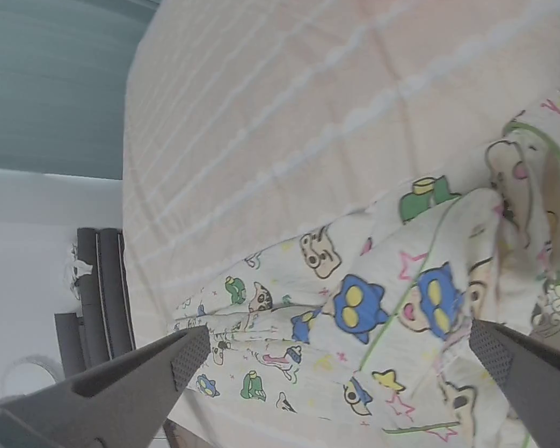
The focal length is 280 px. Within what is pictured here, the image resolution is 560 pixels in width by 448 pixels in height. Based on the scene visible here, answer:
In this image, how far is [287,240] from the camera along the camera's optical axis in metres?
0.28

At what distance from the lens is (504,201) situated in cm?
11.1

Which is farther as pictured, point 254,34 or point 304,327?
point 254,34

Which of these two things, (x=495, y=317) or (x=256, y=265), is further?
(x=256, y=265)

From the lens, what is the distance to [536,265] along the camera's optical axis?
9.9 centimetres

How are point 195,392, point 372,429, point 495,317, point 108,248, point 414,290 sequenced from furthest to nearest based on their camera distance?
1. point 108,248
2. point 195,392
3. point 372,429
4. point 414,290
5. point 495,317

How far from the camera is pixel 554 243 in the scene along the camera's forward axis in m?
0.10

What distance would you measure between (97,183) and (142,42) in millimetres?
1574

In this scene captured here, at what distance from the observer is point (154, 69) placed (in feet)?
2.64

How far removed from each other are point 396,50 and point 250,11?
0.30 meters

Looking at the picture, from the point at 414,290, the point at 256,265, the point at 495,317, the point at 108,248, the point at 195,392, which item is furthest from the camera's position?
the point at 108,248

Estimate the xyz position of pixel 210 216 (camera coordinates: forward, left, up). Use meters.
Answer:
(0.433, 0.107, 0.011)

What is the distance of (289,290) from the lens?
0.27 meters

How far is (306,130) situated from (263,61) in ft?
0.47

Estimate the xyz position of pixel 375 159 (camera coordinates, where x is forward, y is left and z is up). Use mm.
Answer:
(211, -76, 52)

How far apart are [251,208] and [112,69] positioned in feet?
5.30

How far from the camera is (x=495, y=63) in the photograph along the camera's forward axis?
0.13 m

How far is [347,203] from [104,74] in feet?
5.84

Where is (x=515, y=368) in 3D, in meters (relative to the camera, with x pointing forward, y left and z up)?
(0.056, -0.062, -0.043)

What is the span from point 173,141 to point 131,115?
2.001 feet

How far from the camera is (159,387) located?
2.80 inches

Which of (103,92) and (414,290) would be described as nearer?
(414,290)

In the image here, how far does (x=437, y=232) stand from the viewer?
140mm
